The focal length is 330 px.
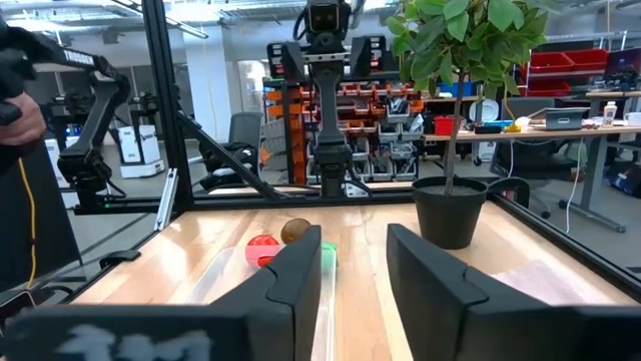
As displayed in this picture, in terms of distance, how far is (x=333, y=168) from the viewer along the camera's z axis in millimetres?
746

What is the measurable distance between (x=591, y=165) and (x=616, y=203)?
613mm

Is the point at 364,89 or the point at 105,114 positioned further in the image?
the point at 364,89

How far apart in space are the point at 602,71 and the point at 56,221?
5361 mm

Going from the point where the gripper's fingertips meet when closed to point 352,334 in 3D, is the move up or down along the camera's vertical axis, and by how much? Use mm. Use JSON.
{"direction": "down", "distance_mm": 148}

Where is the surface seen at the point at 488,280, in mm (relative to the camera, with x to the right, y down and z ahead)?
(34, 20, 66)

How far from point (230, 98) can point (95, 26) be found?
83.17 inches

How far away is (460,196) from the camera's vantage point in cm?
48.6

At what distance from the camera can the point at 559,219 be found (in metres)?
2.580

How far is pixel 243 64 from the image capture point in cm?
497.3

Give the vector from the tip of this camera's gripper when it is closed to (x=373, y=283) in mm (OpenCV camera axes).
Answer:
(60, 121, 336)

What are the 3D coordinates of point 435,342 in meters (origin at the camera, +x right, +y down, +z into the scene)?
(0.025, 0.035, 0.070)

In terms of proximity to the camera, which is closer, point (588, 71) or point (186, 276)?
point (186, 276)

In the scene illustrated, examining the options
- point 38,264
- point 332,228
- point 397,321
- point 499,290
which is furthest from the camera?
point 38,264

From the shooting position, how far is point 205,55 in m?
4.901

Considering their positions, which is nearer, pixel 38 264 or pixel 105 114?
pixel 105 114

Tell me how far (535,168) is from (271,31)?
13.146 ft

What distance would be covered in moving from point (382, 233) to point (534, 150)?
2.558 meters

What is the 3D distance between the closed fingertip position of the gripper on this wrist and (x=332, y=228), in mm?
530

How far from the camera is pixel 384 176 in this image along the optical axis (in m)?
2.287

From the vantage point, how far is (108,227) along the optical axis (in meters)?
2.901

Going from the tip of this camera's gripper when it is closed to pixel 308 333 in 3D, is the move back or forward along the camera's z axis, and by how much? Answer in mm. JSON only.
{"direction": "back", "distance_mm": 33}

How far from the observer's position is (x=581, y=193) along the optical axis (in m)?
2.871

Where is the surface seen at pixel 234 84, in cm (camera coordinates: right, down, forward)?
(-135.4, -150.2, 501.7)

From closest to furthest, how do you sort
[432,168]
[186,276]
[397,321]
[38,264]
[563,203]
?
[397,321] → [186,276] → [38,264] → [563,203] → [432,168]

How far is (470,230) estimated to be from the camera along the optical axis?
518 mm

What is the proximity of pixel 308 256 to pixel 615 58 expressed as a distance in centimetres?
459.4
